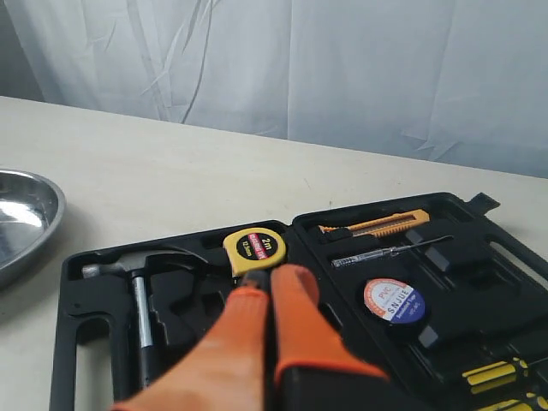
Guess how far the open case at pixel (94, 360) is from the lens. Answer in centimeters.
Answer: 30.8 cm.
Please report the distance between the lens and the spot at (14, 75). Answer in centimeters.
Answer: 103.1 cm.
Find a yellow tape measure and give the pixel.
Answer: (254, 248)
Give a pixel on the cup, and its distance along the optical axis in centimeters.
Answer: Not in frame.
